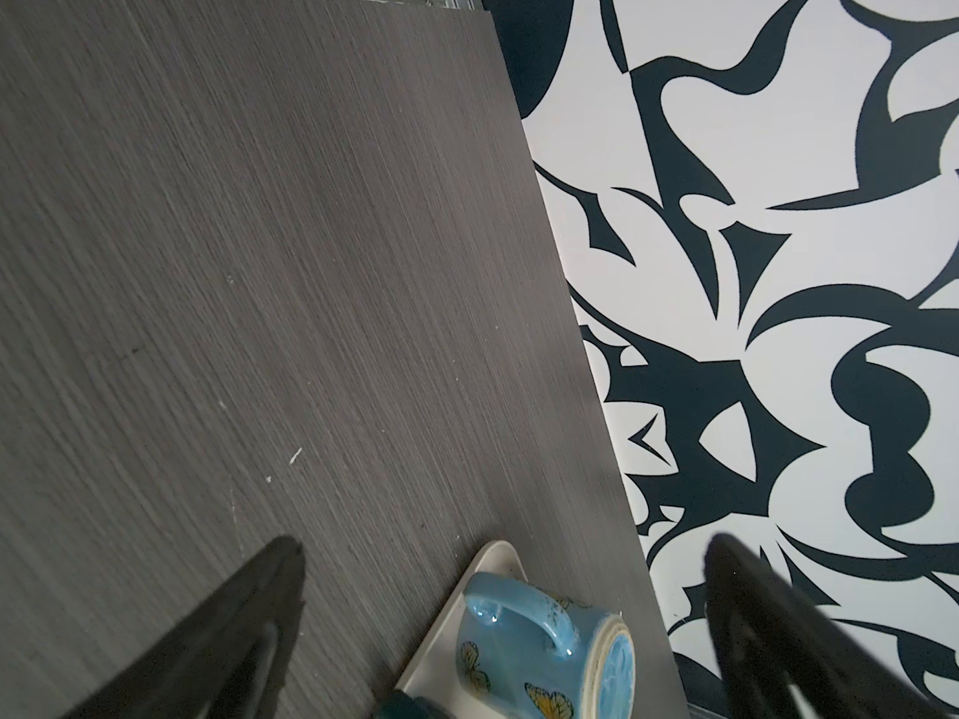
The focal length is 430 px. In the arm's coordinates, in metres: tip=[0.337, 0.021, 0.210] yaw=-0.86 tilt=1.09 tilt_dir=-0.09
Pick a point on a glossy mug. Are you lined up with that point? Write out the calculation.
Glossy mug: pixel (545, 652)
Going straight down, the gripper lands at: (158, 482)
Gap right in the image ≈ 0.215 m
Gap up in the image ≈ -0.124 m
Image right, in the arm's axes = (cos(yaw), sin(yaw)) = (cos(-0.86), sin(-0.86)) = (0.652, -0.758)
Image up, in the arm's axes = (-sin(yaw), cos(yaw)) = (0.758, 0.652)
Move = gap right × image right + gap up × image up = 0.215 × (0.652, -0.758) + (-0.124) × (0.758, 0.652) = (0.046, -0.244) m
Target = tip + move = (0.337, 0.021) + (0.046, -0.244) = (0.383, -0.223) m
Length of the move = √(0.046² + (-0.244)²) = 0.248 m
Lined up (within 0.02 m)? 0.248 ≥ 0.02, so no
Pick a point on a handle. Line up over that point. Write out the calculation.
Handle: pixel (493, 593)
Going straight down, the gripper lands at: (158, 482)
Gap right in the image ≈ 0.195 m
Gap up in the image ≈ -0.090 m
Image right, in the arm's axes = (cos(yaw), sin(yaw)) = (cos(-0.86), sin(-0.86)) = (0.652, -0.758)
Image up, in the arm's axes = (-sin(yaw), cos(yaw)) = (0.758, 0.652)
Move = gap right × image right + gap up × image up = 0.195 × (0.652, -0.758) + (-0.090) × (0.758, 0.652) = (0.059, -0.206) m
Target = tip + move = (0.337, 0.021) + (0.059, -0.206) = (0.396, -0.185) m
Length of the move = √(0.059² + (-0.206)²) = 0.214 m
Lined up before moving (within 0.02 m)? 0.214 ≥ 0.02, so no
